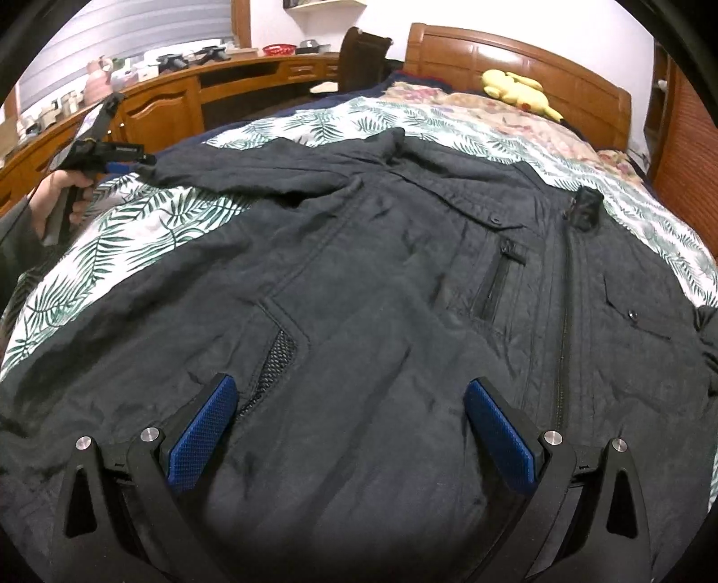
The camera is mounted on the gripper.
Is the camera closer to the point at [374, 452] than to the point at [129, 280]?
yes
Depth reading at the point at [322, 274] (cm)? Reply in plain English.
Its depth is about 16 centimeters.
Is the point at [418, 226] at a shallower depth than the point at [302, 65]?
yes
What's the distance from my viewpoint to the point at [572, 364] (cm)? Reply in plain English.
The point at [572, 364] sits about 13 centimeters away.
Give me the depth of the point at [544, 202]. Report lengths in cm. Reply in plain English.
Estimated at 27 centimeters.
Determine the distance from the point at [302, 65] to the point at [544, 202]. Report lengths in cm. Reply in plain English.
Estimated: 158 centimeters.
